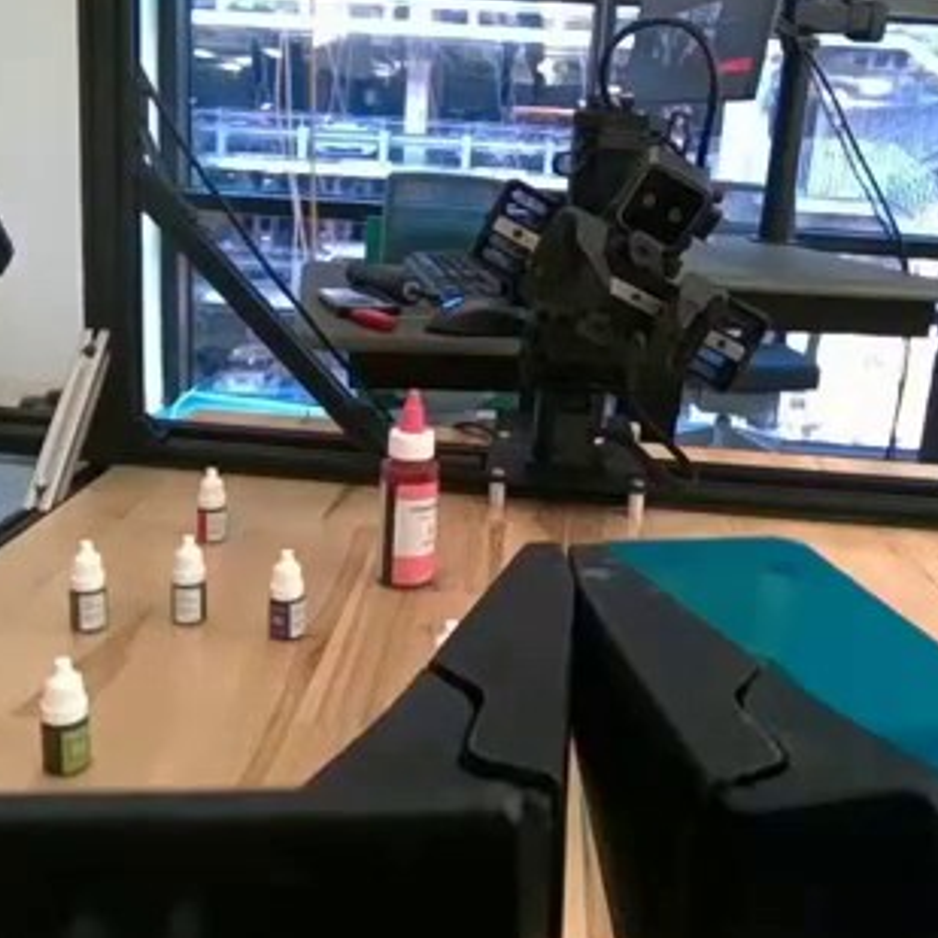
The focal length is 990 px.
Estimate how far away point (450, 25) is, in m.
3.314
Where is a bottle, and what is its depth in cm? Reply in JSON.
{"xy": [414, 441], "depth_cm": 58.3}
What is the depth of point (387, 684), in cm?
48.9
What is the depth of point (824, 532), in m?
0.734
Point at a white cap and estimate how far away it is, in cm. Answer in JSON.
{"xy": [62, 699], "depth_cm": 39.7}
